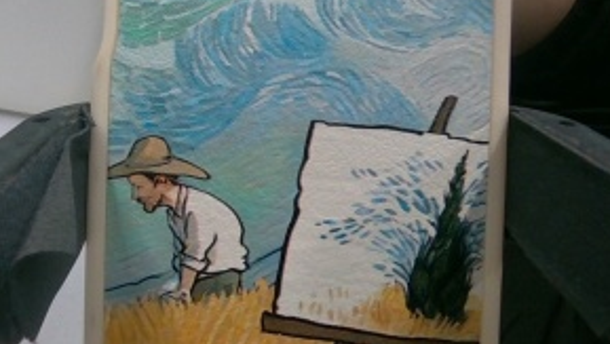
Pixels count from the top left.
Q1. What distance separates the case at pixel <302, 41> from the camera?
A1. approximately 3.3 in

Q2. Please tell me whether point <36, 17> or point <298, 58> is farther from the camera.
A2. point <36, 17>

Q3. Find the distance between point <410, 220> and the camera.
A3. approximately 3.3 in

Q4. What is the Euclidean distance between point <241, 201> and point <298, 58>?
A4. approximately 1.1 in

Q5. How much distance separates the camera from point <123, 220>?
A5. approximately 3.2 in

